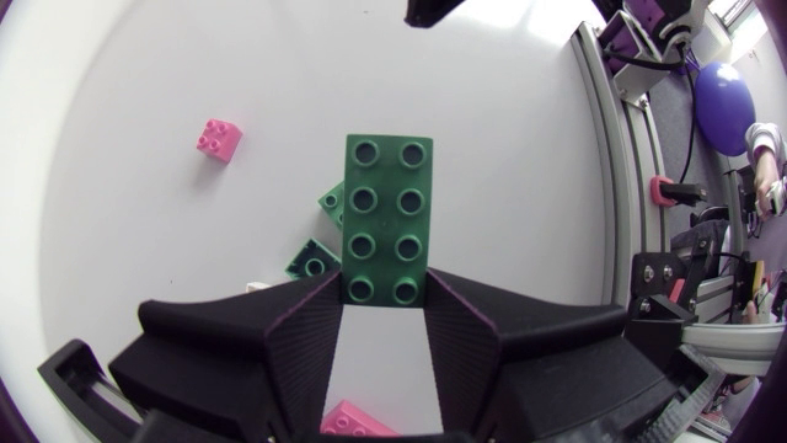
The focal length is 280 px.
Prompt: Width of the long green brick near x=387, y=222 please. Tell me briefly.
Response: For the long green brick near x=387, y=222, the width is 1.1 inches.

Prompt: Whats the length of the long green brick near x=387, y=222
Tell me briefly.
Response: From one end to the other, the long green brick near x=387, y=222 is roughly 2.3 inches.

